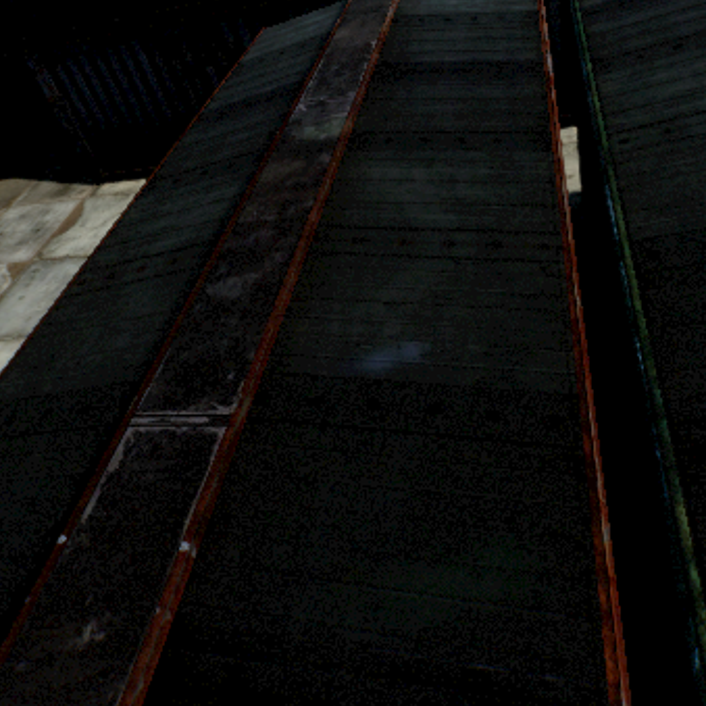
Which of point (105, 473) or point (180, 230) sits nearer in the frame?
point (105, 473)

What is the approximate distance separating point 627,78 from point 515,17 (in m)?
1.78

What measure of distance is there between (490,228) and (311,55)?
3404 millimetres

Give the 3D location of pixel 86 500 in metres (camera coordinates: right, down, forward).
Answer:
(-1.02, 0.55, 2.72)

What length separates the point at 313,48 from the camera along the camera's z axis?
6.18 m

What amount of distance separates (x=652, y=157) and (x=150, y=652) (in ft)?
11.7

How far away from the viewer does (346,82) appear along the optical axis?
16.2ft

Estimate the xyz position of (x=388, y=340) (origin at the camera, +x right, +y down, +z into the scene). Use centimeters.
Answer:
(17, -7, 323)

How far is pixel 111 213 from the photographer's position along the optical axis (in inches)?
498

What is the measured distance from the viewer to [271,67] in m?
6.27

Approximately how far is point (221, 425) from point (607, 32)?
460cm

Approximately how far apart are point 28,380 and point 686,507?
10.9ft

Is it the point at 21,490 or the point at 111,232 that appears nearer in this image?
the point at 21,490

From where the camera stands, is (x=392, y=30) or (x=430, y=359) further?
(x=392, y=30)

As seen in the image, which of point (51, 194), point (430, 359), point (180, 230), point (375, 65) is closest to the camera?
point (430, 359)

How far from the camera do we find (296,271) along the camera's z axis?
3.44 m

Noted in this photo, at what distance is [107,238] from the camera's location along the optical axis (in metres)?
4.83

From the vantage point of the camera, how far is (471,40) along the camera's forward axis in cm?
555

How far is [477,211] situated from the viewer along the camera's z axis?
384 cm

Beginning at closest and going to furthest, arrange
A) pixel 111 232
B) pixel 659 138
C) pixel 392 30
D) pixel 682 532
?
pixel 682 532 → pixel 659 138 → pixel 111 232 → pixel 392 30

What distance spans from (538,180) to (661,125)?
878 millimetres

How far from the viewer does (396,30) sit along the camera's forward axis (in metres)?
5.89

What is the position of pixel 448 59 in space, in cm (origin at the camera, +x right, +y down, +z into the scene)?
(82, -250, 533)
